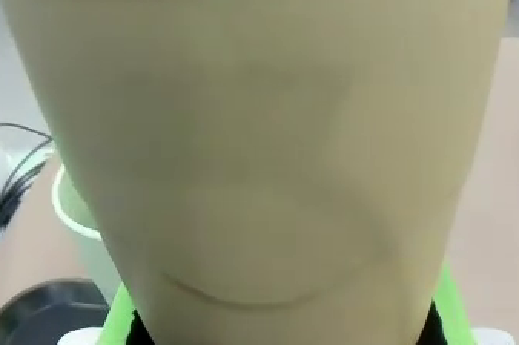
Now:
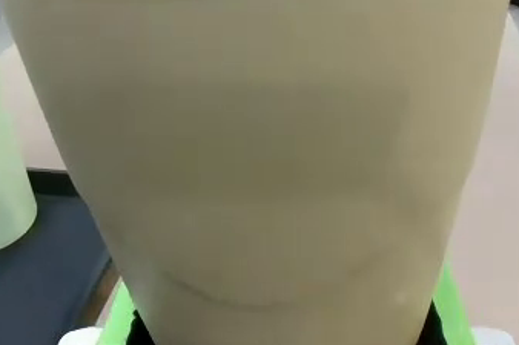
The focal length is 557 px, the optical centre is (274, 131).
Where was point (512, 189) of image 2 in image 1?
out of view
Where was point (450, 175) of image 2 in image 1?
on the gripper
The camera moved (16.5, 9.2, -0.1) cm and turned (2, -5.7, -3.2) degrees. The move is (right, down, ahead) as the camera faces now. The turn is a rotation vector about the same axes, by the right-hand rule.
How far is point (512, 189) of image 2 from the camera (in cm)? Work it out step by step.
In image 1: out of view, so can't triangulate
Depth by eye ≈ 34.0 cm
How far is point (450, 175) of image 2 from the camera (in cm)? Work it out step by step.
In image 1: it moves with the camera, so can't triangulate
Depth by eye ≈ 8.2 cm
